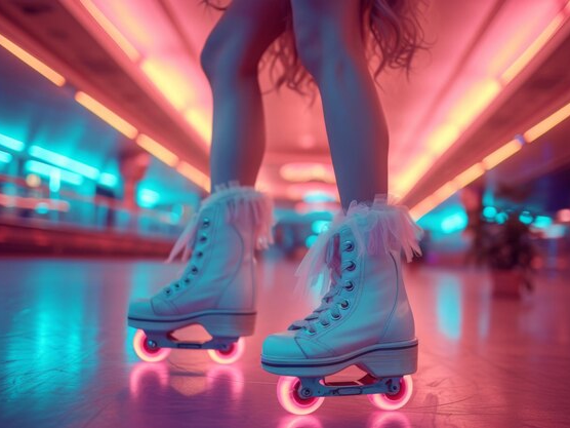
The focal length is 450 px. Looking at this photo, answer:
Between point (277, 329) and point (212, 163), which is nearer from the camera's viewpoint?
point (212, 163)

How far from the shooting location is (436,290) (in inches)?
148

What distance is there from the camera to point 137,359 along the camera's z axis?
89cm

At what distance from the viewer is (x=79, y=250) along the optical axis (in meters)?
9.27

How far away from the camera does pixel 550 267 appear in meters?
8.60

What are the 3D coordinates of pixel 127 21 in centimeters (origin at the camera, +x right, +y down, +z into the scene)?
(-156, -191, 444)

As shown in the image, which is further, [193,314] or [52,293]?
[52,293]

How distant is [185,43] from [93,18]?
91 centimetres

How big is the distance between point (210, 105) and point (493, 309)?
569 cm

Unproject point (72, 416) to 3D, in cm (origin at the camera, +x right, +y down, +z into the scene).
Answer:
(-26, 25, 55)

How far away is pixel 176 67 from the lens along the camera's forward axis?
18.4ft

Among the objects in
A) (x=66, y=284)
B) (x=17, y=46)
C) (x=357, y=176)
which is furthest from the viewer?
(x=17, y=46)

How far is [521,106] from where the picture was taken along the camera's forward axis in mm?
5490

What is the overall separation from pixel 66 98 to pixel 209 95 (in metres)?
2.37

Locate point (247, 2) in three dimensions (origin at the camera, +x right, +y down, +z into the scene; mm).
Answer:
(-81, -459, 969)

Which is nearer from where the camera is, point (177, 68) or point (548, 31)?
point (548, 31)

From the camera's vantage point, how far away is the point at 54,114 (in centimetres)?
823

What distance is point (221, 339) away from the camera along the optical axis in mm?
874

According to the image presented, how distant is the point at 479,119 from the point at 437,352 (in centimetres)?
593

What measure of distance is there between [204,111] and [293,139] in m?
2.53

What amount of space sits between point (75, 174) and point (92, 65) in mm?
9711

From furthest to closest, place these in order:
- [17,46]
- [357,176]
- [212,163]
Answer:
[17,46]
[212,163]
[357,176]

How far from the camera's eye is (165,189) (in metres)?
18.2
